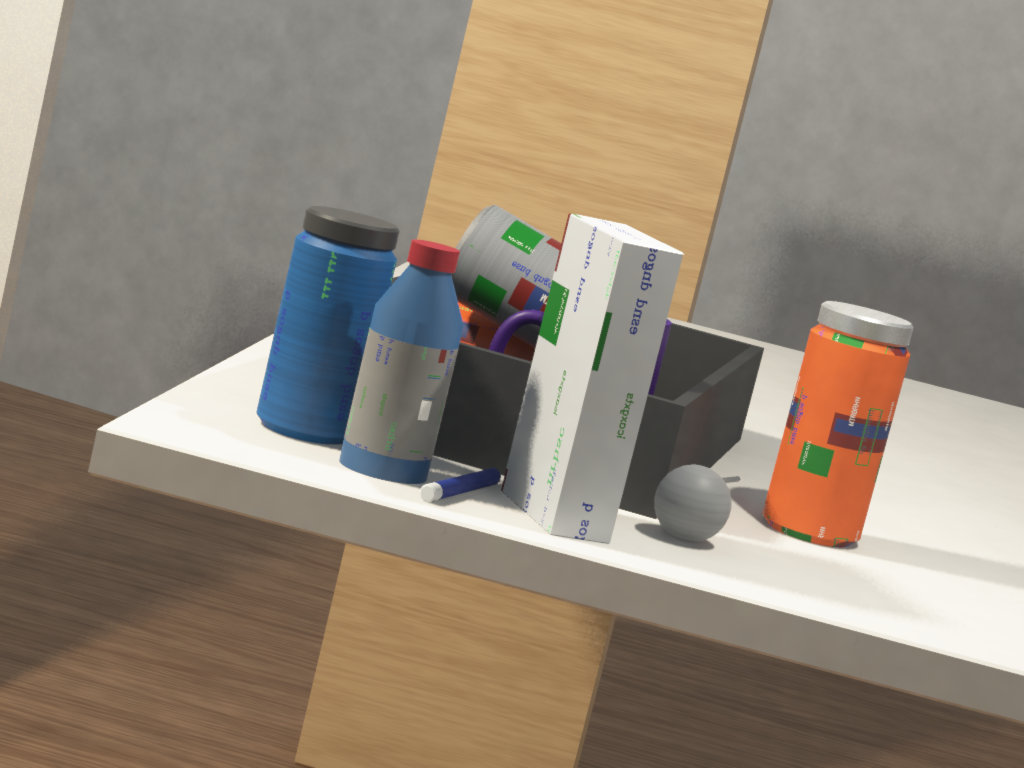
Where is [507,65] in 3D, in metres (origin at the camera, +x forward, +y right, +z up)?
(2.919, -0.005, 0.379)

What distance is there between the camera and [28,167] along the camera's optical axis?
276.3 centimetres

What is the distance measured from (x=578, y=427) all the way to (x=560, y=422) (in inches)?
1.04

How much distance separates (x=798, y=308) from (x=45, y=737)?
6.115 ft

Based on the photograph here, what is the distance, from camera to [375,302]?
1.528 metres

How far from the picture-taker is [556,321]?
148.9 centimetres

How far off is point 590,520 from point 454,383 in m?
0.174

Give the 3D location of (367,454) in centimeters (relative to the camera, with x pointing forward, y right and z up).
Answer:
(148.1, -8.7, -4.3)

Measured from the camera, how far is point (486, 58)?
292.1 centimetres

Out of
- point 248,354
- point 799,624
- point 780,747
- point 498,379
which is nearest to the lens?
point 799,624

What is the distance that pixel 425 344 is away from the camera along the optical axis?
4.816 feet

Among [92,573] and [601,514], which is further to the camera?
[92,573]

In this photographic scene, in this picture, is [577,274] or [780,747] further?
[780,747]

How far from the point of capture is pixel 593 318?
1.436 metres

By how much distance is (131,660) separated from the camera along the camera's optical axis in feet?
10.912

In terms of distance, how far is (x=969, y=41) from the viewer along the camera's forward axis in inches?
167.24

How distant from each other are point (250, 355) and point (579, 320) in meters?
0.396

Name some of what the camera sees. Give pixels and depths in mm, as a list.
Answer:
- pen (460, 484): 1482 mm
- box (590, 377): 1427 mm
